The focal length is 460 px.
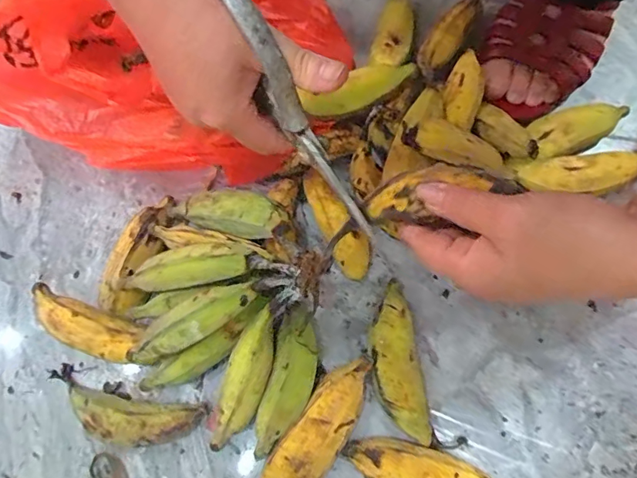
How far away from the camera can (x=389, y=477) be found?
1.031 ft

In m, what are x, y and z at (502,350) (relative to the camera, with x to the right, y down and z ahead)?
(0.145, 0.088, 0.362)

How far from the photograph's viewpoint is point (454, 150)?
34.8 cm

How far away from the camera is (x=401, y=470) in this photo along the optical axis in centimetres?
31.6

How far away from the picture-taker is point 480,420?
13.72 inches

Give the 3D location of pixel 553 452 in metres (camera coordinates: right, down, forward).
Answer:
(0.175, 0.158, 0.341)

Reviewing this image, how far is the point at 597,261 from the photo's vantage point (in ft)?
0.663

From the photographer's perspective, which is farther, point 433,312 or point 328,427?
point 433,312

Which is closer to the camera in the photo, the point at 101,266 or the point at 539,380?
the point at 539,380

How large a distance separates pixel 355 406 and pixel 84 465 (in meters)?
0.211

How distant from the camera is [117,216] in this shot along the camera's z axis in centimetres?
40.8

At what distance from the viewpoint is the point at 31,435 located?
355 mm

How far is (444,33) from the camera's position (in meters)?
0.402

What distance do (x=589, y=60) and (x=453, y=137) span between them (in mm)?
163

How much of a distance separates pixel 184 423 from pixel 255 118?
0.727 feet

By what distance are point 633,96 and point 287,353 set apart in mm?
386

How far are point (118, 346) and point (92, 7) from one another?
262 millimetres

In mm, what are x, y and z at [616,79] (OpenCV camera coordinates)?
(275, -147, 424)

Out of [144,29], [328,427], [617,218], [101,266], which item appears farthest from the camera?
[101,266]

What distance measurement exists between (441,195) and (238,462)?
24.5 cm

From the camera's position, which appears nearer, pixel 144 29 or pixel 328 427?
pixel 144 29

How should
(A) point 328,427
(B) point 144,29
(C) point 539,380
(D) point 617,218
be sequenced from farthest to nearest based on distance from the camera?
(C) point 539,380, (A) point 328,427, (B) point 144,29, (D) point 617,218

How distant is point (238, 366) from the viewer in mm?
323
